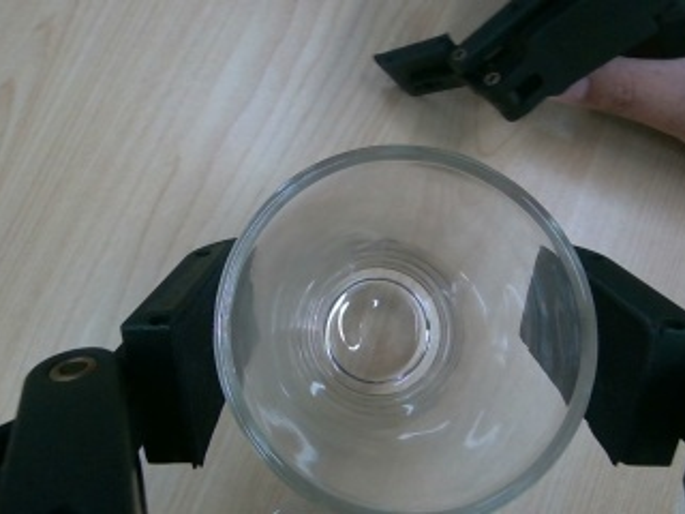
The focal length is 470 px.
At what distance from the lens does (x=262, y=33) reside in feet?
0.75

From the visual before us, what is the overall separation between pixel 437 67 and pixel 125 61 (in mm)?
151

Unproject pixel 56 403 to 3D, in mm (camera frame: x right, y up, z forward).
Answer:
(-38, -20, 63)

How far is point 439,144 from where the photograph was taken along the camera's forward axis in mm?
216

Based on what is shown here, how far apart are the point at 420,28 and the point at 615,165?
4.43 inches

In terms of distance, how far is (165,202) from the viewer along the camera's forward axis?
214 millimetres

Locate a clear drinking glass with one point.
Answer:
(407, 330)

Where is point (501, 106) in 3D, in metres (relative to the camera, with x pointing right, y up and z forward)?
(0.057, 0.054, 0.164)

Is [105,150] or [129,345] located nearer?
[129,345]

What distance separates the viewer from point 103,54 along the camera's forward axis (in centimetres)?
22.8

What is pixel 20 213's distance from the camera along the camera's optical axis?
0.705 feet

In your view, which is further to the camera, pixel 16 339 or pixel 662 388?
pixel 16 339

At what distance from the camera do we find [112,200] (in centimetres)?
21.5

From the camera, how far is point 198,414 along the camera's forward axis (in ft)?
0.26

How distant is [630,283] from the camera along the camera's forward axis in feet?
0.27

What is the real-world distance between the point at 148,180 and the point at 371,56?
121 mm

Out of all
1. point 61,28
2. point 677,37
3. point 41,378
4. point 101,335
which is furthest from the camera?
point 61,28

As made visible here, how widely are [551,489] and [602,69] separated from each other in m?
0.17
